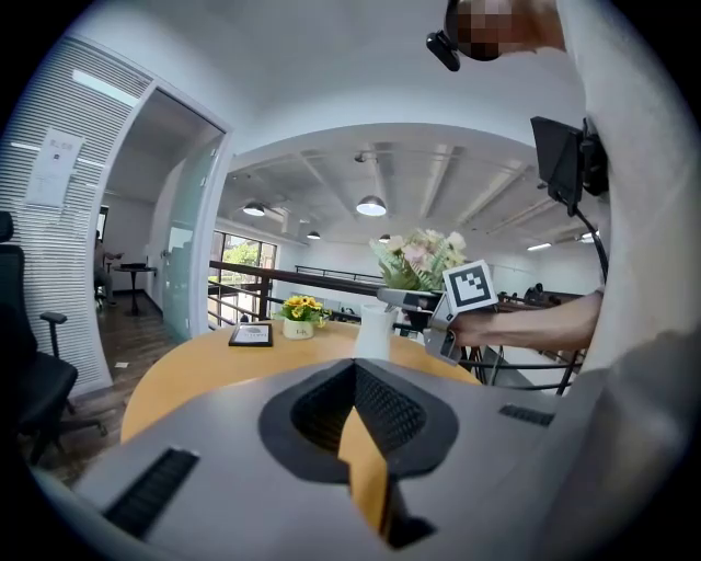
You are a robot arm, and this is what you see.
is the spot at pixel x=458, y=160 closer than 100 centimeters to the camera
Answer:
No.
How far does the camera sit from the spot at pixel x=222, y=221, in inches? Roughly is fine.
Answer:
I'd say 133 inches.
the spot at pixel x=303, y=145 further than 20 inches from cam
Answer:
Yes.
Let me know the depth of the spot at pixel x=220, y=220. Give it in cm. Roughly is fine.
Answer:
332 centimeters or so.
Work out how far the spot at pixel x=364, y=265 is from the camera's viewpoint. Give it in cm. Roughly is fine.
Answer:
Around 588 centimeters.
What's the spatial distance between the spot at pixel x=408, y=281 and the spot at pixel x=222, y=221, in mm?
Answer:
My estimate is 4727 millimeters.
